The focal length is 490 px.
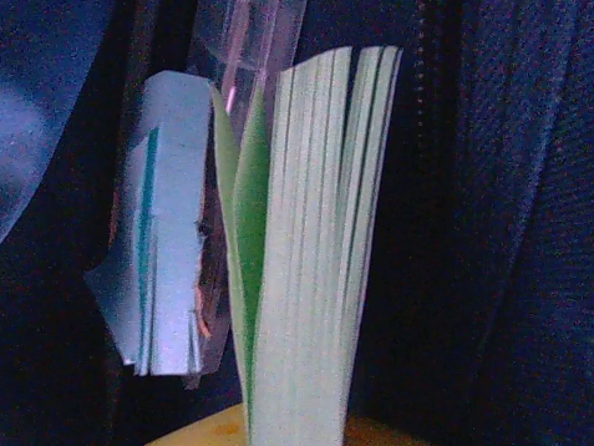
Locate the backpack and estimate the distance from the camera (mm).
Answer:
(557,197), 69 mm

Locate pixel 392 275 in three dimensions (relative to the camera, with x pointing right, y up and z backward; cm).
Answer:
(1.7, -1.0, -8.7)

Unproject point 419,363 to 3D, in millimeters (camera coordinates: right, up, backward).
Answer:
(21, -24, -83)

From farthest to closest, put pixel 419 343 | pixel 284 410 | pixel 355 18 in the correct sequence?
pixel 355 18 > pixel 419 343 > pixel 284 410

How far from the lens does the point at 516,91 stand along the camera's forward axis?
7.3cm

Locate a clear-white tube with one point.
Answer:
(247, 23)

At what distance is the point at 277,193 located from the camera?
6.5 cm

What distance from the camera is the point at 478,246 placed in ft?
0.252

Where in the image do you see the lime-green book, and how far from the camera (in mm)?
(314, 260), 62 mm

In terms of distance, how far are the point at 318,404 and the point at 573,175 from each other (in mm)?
46

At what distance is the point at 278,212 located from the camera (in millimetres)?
65

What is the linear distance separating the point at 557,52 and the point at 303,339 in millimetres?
52

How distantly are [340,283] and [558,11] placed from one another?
0.047m

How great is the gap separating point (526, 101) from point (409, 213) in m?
0.025

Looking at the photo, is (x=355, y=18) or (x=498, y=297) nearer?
(x=498, y=297)

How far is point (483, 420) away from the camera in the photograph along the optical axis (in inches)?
2.87

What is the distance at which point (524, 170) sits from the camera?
72mm

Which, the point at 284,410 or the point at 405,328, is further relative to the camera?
the point at 405,328

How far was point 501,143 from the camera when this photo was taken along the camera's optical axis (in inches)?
2.93

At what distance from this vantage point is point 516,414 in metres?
0.069
